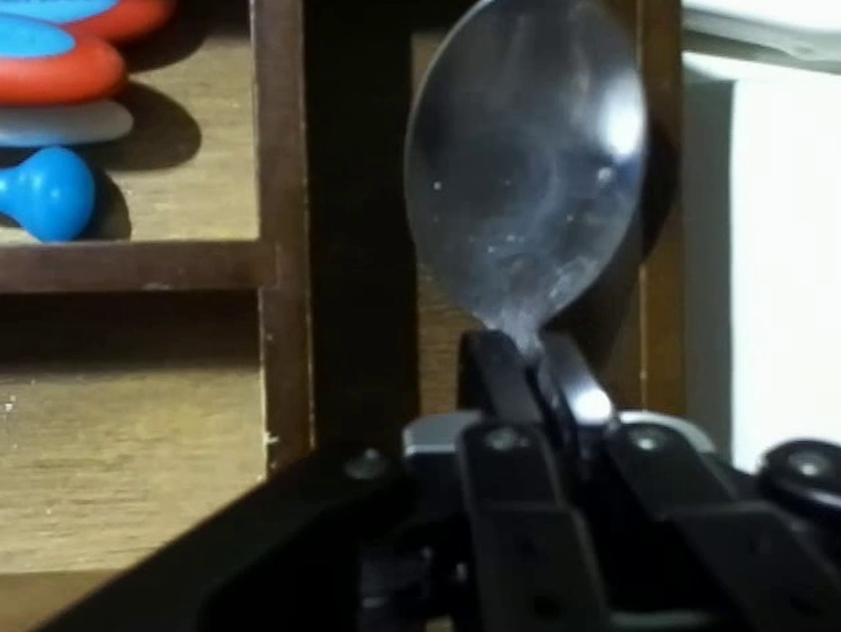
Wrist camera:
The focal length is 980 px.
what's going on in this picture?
a black robotic gripper is holding a metal spoon over a wooden tray with compartments, with some red and blue items off to the left.
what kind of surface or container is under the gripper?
a wooden tray with compartments
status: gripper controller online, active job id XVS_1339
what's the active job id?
XVS_1339
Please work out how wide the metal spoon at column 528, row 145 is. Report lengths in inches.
2.0 inches
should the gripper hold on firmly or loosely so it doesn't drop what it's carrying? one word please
firmly
